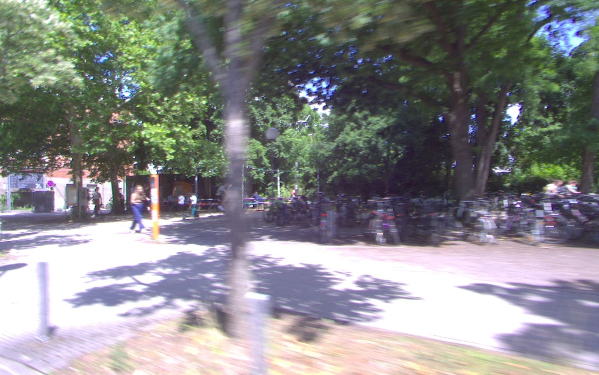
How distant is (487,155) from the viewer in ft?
65.7

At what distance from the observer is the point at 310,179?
30752 millimetres

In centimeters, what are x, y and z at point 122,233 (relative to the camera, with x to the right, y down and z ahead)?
(-575, 145, 1202)

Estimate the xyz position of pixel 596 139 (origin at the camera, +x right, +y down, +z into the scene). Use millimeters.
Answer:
(16219, -2543, 19853)

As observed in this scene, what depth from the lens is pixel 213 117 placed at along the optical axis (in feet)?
90.5

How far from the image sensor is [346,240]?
388 inches

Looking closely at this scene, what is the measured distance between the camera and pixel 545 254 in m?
7.27

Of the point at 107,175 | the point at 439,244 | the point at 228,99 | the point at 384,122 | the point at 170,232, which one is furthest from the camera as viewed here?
the point at 107,175

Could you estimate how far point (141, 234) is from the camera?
1155cm

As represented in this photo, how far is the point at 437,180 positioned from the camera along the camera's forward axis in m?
29.3

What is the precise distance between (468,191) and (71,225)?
50.5 ft

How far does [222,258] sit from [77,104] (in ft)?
38.1

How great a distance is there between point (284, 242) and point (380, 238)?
2.50 metres

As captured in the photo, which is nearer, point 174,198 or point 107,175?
point 174,198

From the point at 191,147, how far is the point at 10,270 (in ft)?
52.9

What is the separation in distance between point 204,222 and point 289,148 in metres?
17.8

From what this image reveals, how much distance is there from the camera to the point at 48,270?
6896 mm

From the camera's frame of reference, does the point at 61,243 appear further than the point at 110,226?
No

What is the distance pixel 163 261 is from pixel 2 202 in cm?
3450

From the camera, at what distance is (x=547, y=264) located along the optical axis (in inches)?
251

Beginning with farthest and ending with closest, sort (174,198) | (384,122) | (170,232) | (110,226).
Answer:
1. (174,198)
2. (384,122)
3. (110,226)
4. (170,232)

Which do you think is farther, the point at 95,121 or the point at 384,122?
the point at 384,122

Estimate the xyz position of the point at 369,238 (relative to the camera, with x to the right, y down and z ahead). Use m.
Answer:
(1.97, 1.36, 10.25)
